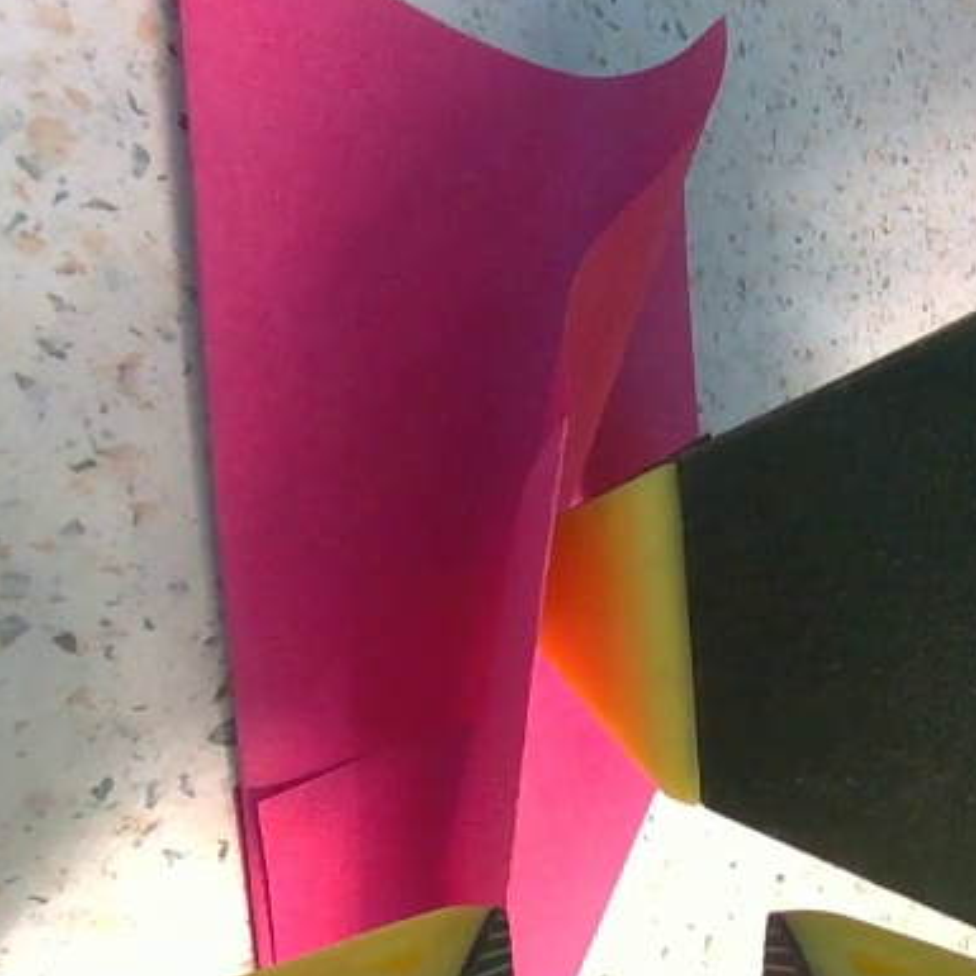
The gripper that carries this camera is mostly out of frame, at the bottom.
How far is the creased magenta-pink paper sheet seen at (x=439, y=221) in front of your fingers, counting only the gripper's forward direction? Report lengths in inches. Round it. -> 3 inches
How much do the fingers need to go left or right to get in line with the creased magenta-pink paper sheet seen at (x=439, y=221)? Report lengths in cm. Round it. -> 3 centimetres left
